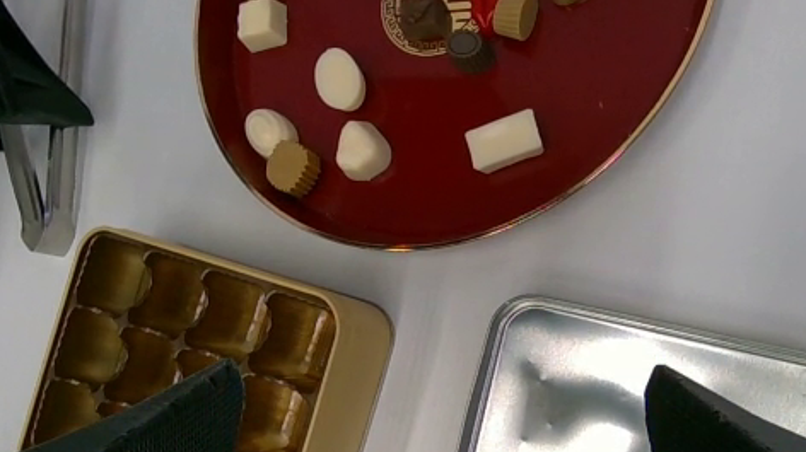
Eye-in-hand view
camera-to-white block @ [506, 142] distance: 13.2in.
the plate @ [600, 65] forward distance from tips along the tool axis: 9.0in.
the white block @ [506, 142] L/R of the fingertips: Right.
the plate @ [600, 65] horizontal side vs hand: Right.
